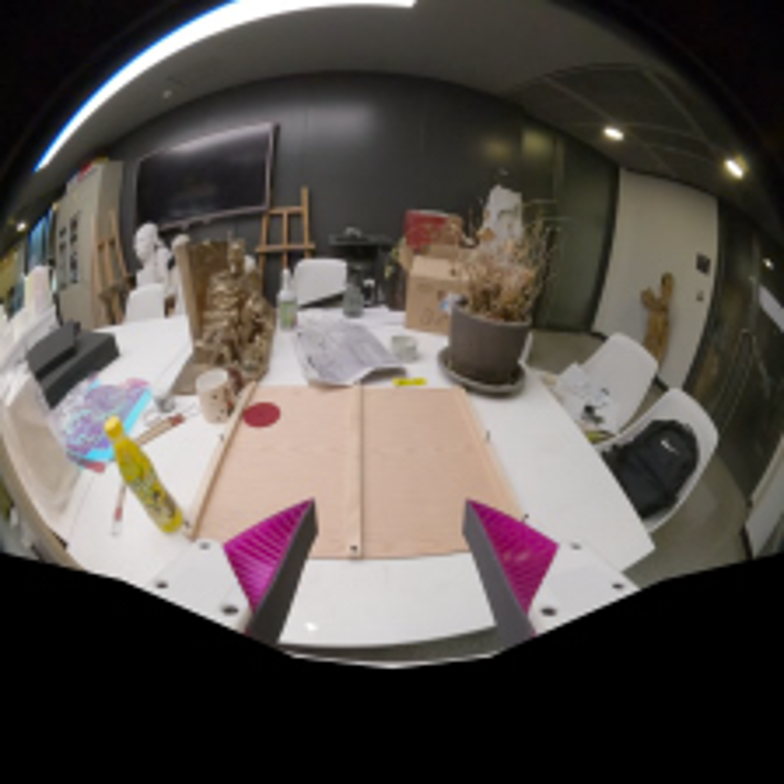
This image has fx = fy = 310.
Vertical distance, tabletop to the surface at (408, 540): 0 mm
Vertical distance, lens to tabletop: 439 mm
